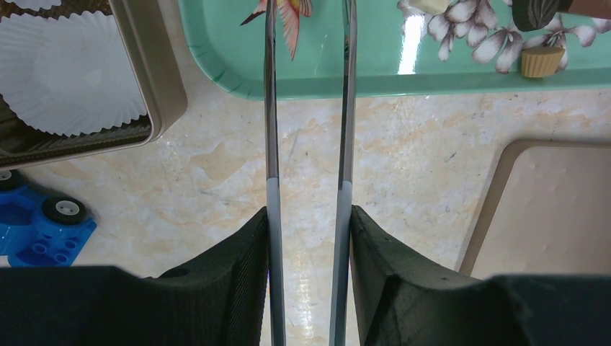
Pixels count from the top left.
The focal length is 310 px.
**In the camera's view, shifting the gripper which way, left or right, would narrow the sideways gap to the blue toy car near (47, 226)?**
Left.

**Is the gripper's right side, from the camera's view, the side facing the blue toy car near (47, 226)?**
No.

